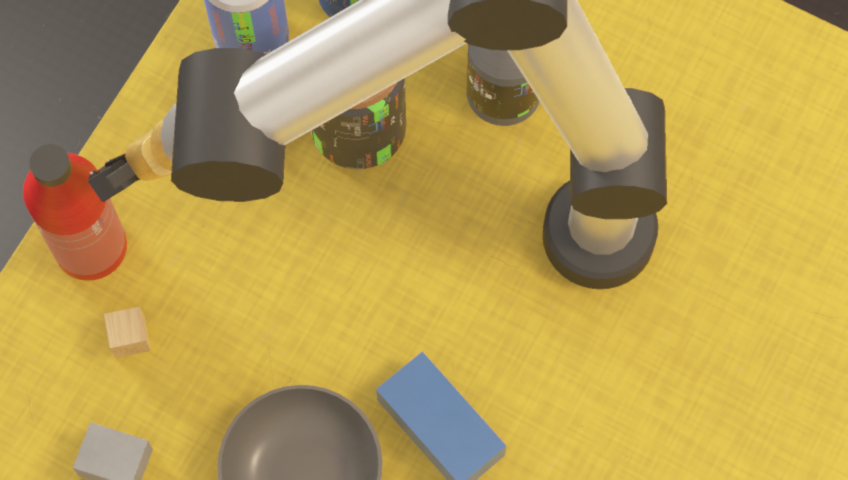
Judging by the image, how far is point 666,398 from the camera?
5.210 feet

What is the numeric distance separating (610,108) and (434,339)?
341 mm

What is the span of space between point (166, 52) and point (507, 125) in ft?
1.004

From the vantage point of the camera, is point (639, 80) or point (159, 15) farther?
point (159, 15)

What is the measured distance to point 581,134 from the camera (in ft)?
4.449

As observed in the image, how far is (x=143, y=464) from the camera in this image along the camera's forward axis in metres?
1.556

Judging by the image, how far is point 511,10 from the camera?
115.1 cm

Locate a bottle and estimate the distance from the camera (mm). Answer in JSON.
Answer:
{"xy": [73, 214], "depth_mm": 1495}

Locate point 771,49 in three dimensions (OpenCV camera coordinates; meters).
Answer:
(0.304, -0.167, 1.694)

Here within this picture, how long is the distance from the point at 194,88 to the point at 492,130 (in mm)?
480

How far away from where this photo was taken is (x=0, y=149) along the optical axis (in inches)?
98.89

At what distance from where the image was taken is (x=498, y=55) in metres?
1.569

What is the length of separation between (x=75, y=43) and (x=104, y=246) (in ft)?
3.431

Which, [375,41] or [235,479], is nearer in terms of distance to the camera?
[375,41]

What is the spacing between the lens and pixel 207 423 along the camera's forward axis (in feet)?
5.191

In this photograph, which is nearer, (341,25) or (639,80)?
(341,25)

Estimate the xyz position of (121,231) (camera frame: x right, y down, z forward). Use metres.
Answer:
(-0.251, -0.007, 1.604)

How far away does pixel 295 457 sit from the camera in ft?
5.145
